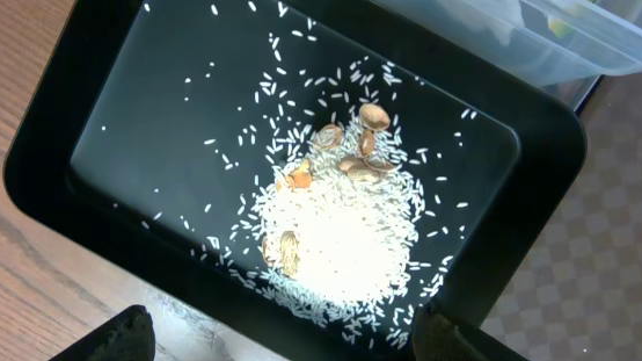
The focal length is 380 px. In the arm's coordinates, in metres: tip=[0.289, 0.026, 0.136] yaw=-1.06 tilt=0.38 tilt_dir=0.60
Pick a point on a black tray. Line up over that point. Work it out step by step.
Black tray: at (110, 161)
Going straight down, the gripper lands at: (286, 227)
Offset right in the image ≈ -0.115 m
Offset up in the image ≈ 0.039 m
Image right, in the arm's axes = (cos(yaw), sin(yaw)) = (cos(-1.06), sin(-1.06)) = (0.489, -0.872)
Image up, in the arm's axes = (-sin(yaw), cos(yaw)) = (0.872, 0.489)
Move = offset right × image right + offset up × image up = -0.115 × (0.489, -0.872) + 0.039 × (0.872, 0.489) = (-0.022, 0.119) m
New position = tip + move = (0.289, 0.026) + (-0.022, 0.119) = (0.267, 0.145) m
Distance to move = √((-0.022)² + 0.119²) = 0.121 m
Lined up before the move (within 0.02 m)? 0.121 ≥ 0.02, so no
